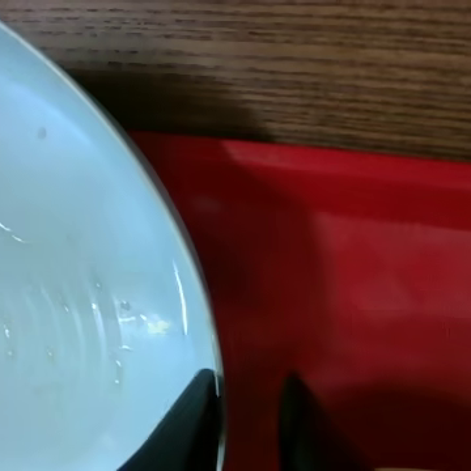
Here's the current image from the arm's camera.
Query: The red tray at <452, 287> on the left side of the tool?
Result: no
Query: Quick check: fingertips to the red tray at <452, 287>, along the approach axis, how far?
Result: approximately 20 mm
